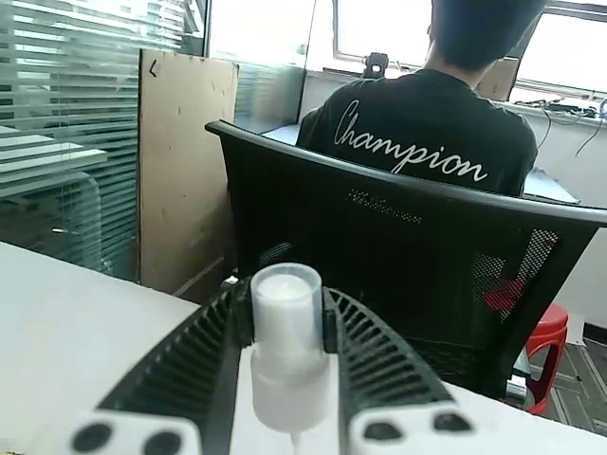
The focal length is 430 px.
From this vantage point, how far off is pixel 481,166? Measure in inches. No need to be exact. 27
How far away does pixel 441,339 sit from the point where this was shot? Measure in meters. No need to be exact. 0.62
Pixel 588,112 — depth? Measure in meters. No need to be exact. 1.80
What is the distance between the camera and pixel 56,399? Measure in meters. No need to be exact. 0.36
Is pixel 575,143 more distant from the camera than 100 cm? yes
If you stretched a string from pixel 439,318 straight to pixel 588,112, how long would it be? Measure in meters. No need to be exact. 1.67
